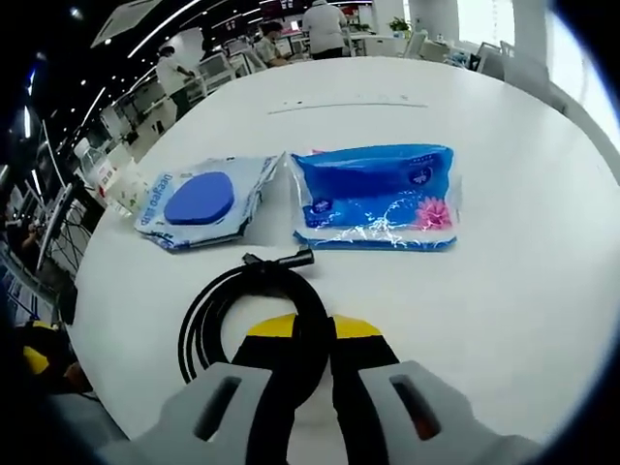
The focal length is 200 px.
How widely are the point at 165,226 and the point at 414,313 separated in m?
0.26

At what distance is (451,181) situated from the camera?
164mm

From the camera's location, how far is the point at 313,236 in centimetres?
15.2

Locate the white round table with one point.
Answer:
(504, 282)

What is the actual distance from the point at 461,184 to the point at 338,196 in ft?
0.41

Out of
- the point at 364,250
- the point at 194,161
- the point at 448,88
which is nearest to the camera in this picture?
the point at 364,250

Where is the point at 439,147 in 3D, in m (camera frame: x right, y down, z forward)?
(0.096, -0.062, 0.127)

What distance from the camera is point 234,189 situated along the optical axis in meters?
0.20

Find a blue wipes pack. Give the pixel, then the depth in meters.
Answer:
(379, 197), 0.154 meters

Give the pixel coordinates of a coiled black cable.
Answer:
(242, 301)

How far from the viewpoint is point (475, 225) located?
0.439 ft

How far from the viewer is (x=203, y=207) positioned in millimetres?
192

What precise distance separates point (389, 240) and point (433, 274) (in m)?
0.04

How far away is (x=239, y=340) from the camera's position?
12.1 cm

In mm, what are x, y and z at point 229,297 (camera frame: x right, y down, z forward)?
(-62, 50, 136)

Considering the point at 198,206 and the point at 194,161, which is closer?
the point at 198,206

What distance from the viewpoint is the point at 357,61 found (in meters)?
0.54

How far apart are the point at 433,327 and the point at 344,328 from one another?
6.2 cm

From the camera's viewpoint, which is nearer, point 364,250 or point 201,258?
point 364,250

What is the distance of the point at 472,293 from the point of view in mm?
106
